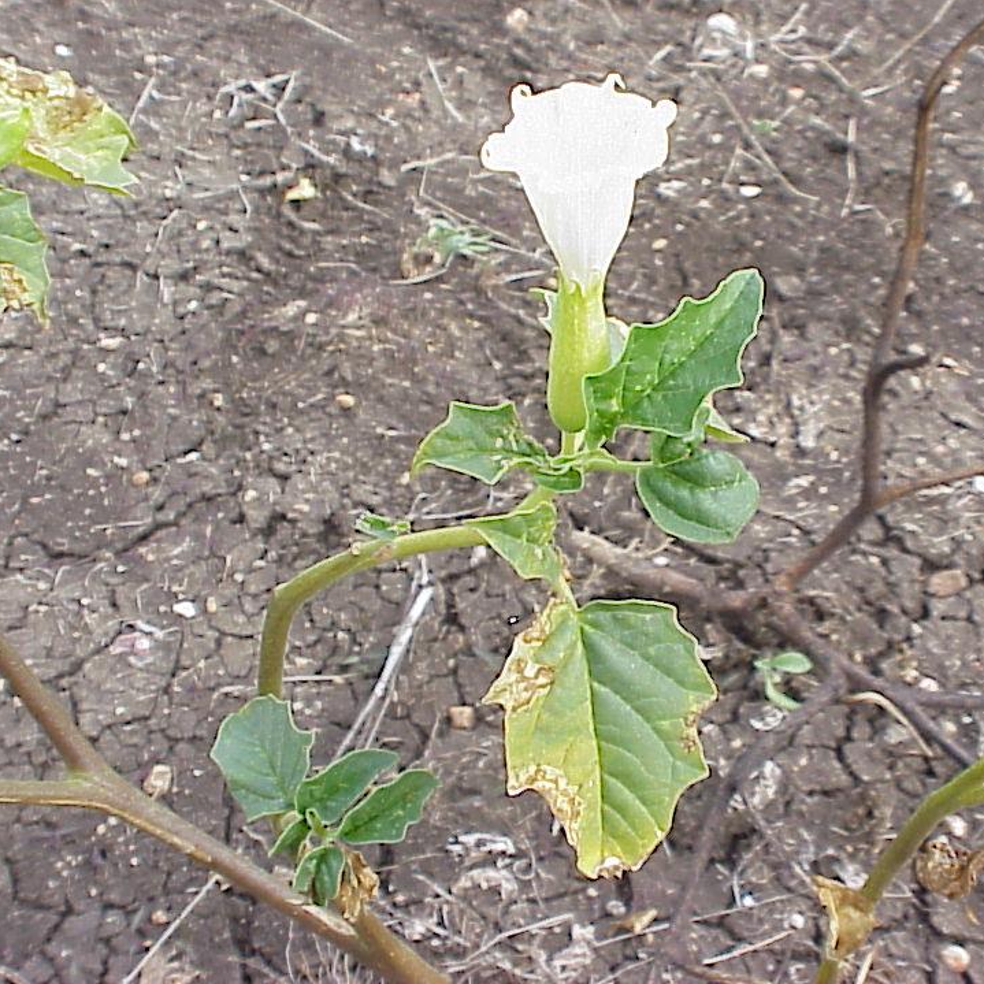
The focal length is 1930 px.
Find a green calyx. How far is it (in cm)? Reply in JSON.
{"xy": [575, 349], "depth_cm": 41.3}
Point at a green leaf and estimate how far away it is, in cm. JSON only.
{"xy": [605, 724], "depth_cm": 40.4}
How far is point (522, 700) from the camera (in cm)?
40.2
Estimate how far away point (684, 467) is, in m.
0.408
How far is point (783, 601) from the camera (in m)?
0.611
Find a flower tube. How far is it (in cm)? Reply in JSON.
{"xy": [582, 207], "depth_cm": 40.2}
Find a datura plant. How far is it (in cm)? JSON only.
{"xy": [601, 394], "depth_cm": 40.3}
